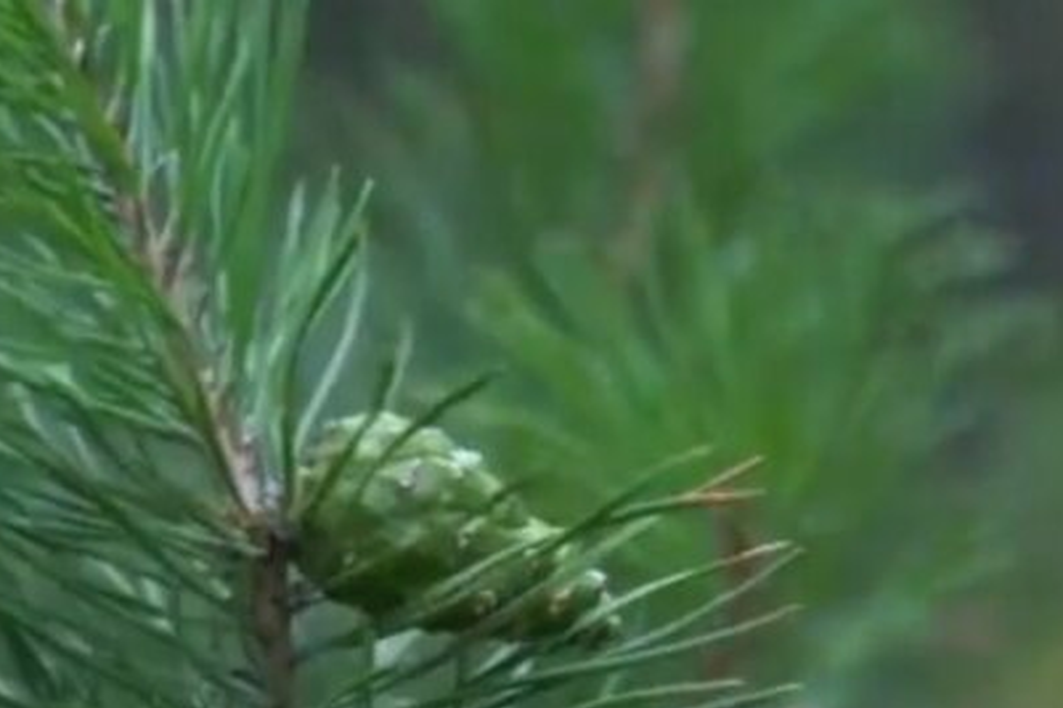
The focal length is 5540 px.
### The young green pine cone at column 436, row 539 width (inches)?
0.8 inches

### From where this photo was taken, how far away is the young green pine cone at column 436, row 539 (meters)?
0.601 meters

